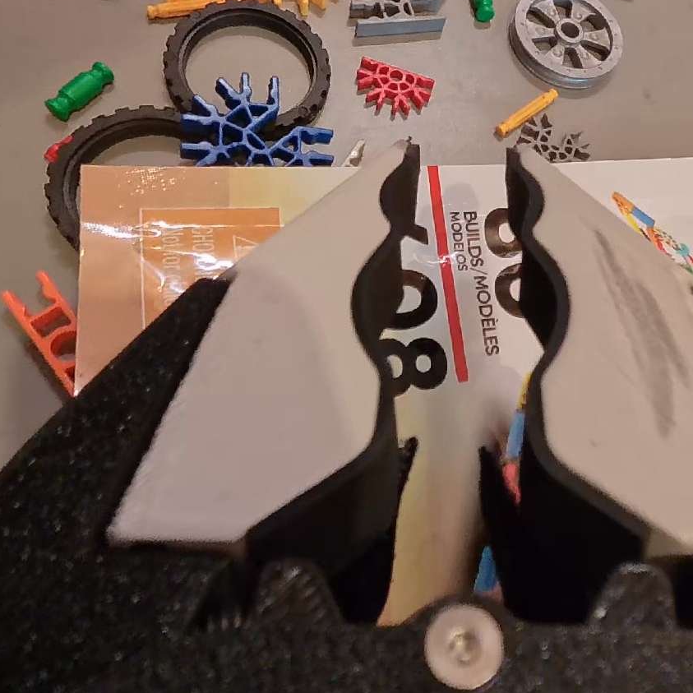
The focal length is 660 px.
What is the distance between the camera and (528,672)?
2.11 inches

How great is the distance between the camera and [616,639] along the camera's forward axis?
0.177ft

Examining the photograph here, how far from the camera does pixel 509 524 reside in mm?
160

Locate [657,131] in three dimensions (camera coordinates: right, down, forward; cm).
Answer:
(10.4, -7.1, 19.5)

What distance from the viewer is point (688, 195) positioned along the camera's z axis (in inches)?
7.22

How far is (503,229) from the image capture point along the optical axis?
175 mm

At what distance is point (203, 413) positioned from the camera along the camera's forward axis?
0.269ft

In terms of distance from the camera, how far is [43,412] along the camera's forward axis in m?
0.165

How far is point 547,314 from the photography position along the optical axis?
10.1 centimetres

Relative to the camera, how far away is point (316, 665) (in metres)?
0.057
